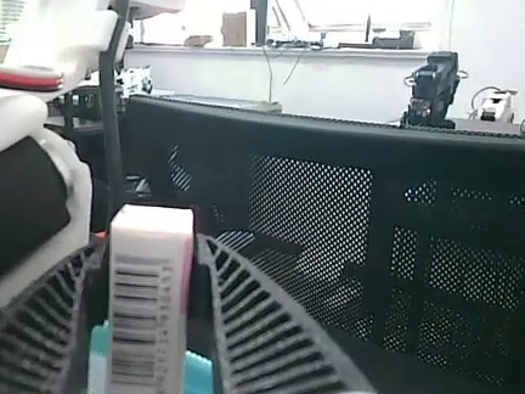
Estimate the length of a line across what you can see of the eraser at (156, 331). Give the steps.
True size ~ 1.7 cm
Edges: (109, 329), (184, 333)
Size in pixels = sqrt((184 - 109)**2 + (333 - 329)**2) = 75 px
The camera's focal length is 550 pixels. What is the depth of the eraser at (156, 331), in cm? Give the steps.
Depth = focal length * true size / size in pixels = 550 * 1.7 / 75 = 12.5 cm
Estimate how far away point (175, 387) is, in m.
0.13
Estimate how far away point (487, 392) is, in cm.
39.1
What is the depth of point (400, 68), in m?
2.59
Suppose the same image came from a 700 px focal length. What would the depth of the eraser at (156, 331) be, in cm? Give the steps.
Depth = focal length * true size / size in pixels = 700 * 1.7 / 75 = 15.9 cm
